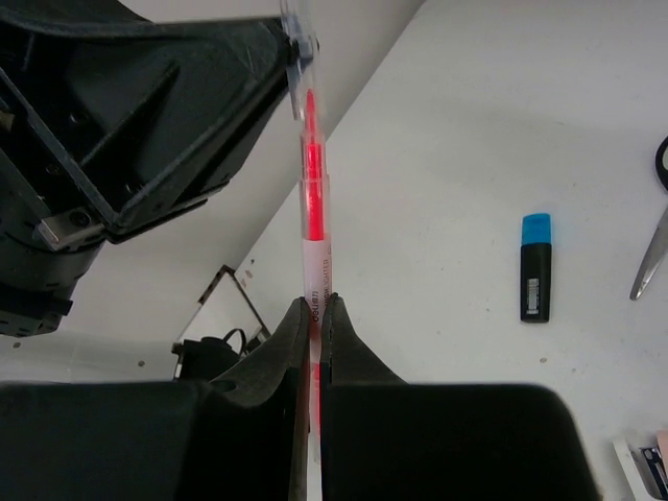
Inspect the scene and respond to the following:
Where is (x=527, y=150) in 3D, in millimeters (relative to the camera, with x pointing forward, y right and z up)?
(448, 210, 112)

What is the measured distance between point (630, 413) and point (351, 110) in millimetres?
612

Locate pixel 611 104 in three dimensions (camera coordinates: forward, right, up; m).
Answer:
(0.404, 0.273, 0.147)

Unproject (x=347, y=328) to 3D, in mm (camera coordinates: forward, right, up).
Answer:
(110, 3, -20)

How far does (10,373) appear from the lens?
1.301ft

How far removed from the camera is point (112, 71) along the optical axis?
0.13m

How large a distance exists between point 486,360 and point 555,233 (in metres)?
0.14

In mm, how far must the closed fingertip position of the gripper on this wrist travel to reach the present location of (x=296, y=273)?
497

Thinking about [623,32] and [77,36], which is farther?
[623,32]

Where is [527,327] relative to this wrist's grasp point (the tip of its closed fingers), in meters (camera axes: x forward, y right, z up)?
(0.220, 0.178, -0.047)

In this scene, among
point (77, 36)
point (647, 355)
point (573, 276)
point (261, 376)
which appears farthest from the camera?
point (573, 276)

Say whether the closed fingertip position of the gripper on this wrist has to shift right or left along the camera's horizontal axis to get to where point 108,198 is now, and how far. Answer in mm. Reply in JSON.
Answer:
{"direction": "left", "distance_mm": 71}

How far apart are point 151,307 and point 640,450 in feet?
2.46

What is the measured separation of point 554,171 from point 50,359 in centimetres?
54.3

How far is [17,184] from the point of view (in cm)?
14.4

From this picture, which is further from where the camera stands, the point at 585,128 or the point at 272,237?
the point at 272,237

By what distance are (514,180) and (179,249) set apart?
0.58m

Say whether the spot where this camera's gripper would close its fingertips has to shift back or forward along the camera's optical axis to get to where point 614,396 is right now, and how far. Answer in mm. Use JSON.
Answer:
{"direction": "forward", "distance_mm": 155}

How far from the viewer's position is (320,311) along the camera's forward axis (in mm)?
130

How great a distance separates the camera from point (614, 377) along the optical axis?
0.31m

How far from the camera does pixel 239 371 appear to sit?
8.3 cm

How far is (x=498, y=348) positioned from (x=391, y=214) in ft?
0.77

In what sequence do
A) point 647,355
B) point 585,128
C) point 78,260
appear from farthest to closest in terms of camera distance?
1. point 585,128
2. point 647,355
3. point 78,260

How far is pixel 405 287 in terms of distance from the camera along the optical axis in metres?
0.48

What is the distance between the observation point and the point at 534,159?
0.44 meters

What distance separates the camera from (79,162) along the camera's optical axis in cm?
13.5
